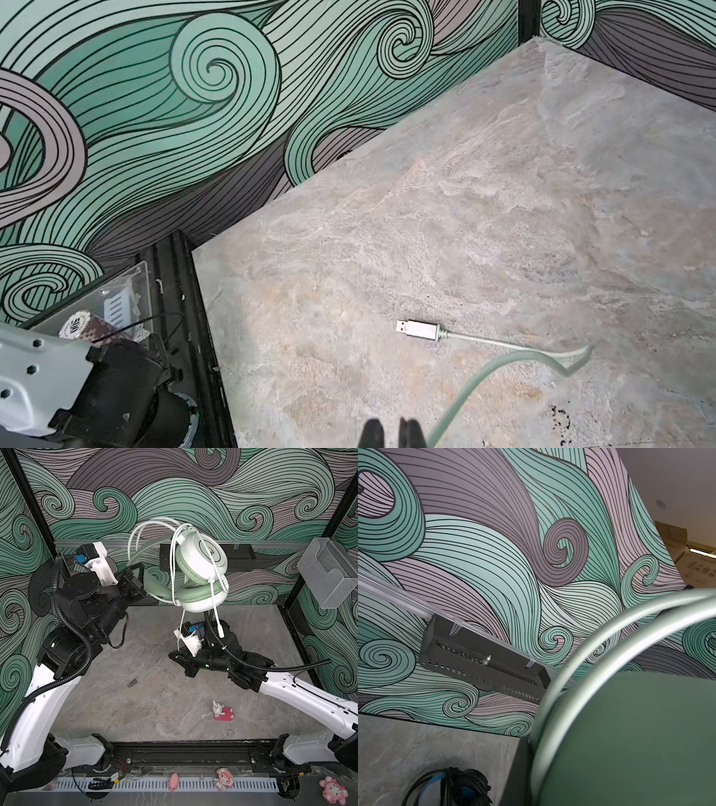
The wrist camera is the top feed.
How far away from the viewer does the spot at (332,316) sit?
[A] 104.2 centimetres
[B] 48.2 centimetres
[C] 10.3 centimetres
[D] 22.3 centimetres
B
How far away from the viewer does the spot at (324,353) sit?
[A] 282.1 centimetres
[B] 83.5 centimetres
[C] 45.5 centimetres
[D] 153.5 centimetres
C
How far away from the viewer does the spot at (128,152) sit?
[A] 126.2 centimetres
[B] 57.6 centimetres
B
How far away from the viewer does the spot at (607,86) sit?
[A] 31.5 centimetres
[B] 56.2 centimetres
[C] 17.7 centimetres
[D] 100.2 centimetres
B
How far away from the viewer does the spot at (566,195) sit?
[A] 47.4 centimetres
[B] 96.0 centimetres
A
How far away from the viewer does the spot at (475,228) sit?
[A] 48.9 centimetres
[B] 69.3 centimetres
A
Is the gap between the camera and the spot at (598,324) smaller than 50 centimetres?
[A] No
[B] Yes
B
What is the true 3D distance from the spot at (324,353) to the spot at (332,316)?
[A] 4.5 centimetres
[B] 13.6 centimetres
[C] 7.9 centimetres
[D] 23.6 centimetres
A
